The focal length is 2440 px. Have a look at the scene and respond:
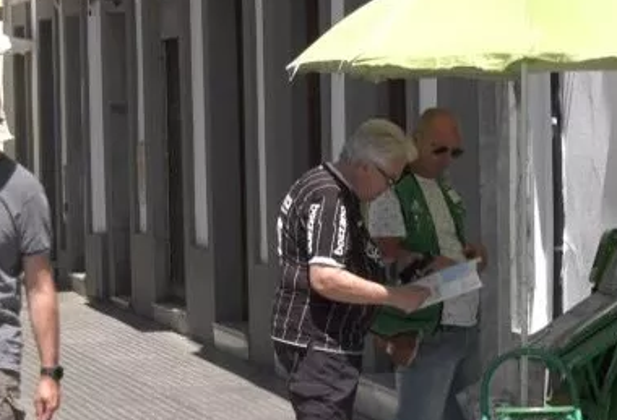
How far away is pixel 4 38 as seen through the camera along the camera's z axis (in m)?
25.7

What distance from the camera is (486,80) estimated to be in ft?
37.1

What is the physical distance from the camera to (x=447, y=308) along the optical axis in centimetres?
985

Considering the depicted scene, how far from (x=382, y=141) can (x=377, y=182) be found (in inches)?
6.2

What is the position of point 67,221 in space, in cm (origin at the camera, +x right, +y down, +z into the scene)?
(-256, 12, 2586)

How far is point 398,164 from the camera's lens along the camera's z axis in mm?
9259

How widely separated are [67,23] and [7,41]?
862 millimetres

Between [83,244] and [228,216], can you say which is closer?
[228,216]

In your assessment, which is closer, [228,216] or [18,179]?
[18,179]

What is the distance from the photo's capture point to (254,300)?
17292 millimetres

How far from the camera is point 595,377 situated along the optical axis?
32.1ft

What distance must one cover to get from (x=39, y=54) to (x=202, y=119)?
30.2 ft

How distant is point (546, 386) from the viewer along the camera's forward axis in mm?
11279

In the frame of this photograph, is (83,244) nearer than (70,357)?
No

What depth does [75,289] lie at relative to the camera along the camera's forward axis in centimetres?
2512

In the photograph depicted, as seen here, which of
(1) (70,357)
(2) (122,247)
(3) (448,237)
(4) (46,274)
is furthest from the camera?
(2) (122,247)

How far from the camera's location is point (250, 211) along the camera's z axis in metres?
17.8

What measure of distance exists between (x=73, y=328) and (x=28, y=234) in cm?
1326

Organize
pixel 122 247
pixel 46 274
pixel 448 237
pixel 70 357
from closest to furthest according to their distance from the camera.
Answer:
1. pixel 46 274
2. pixel 448 237
3. pixel 70 357
4. pixel 122 247

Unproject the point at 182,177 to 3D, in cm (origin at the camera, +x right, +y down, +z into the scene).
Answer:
(-106, -27, 2054)

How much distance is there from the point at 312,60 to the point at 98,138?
49.3ft

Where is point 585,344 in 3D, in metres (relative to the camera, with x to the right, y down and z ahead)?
(1.07, 0.52, 9.45)

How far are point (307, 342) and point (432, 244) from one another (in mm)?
955
